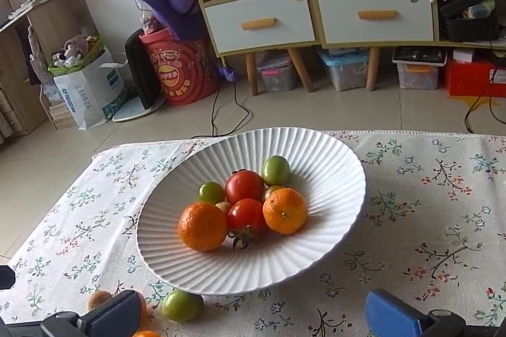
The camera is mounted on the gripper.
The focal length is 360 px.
Q1. in the frame, does the light green round fruit at 180,304 sit left or right of the plate at 326,172?
A) left B) right
A1. A

Q2. I need the light green round fruit at 180,304 at the orange at 284,210. Do I move it left or right in the picture?
A) right B) left
A2. A

Q3. Which way does the red tomato at 244,184 have to go in the picture to reach the light green round fruit at 180,304? Up or down?
A) up B) down
A3. B

Q4. For a robot that picked up the red tomato at 244,184, which way would it carry it to reach the plate at 326,172, left or right in the frame?
A) left B) right
A4. B

Q5. which way does the light green round fruit at 180,304 move in the image to get to the orange at 284,210, up or down?
A) up B) down
A5. A

